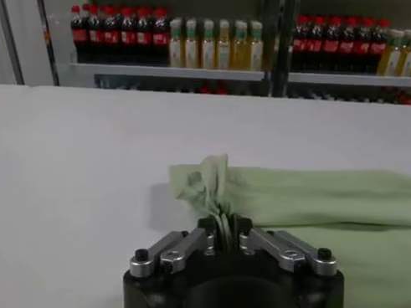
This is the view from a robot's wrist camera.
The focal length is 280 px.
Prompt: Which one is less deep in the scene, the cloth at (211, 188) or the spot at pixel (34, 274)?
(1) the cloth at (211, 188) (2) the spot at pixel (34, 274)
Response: (2) the spot at pixel (34, 274)

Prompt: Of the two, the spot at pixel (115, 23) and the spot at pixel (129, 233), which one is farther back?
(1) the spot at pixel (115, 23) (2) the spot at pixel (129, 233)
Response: (1) the spot at pixel (115, 23)

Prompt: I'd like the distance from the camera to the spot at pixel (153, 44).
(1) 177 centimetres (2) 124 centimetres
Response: (2) 124 centimetres

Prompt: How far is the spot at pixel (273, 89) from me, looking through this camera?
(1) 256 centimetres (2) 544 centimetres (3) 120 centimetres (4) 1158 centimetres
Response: (3) 120 centimetres

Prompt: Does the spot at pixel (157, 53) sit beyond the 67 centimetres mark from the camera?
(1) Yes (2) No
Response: (1) Yes

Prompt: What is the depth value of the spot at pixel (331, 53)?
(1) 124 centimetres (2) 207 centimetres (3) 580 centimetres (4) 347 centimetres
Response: (1) 124 centimetres

